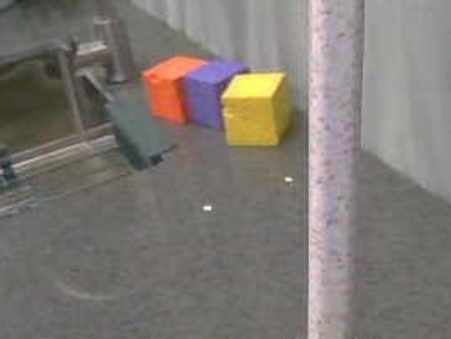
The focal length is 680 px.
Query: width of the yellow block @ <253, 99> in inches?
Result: ~3.1 in
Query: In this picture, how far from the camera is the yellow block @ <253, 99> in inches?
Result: ~29.4 in
